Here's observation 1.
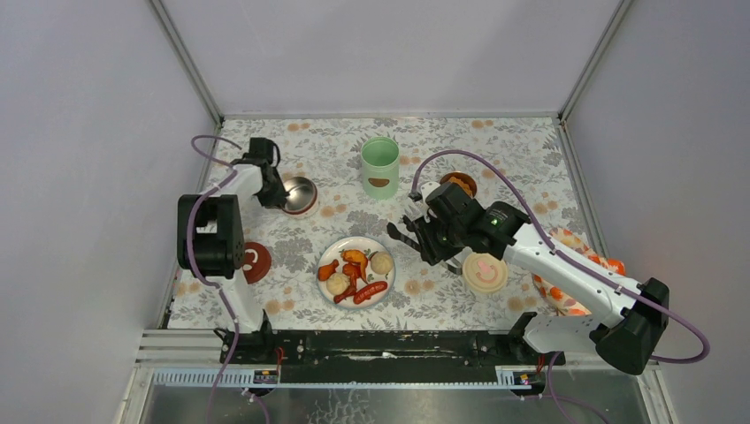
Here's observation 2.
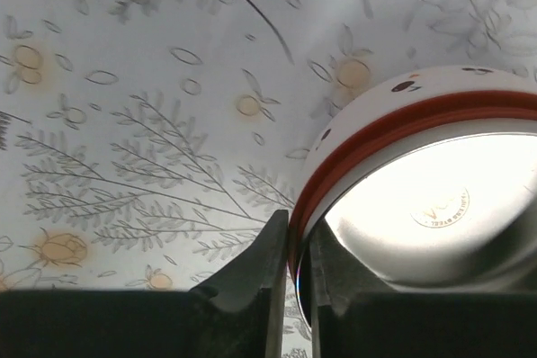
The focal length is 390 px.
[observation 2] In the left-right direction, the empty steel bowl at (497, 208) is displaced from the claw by 80 mm to the right.
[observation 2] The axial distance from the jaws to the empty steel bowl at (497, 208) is 5 mm.
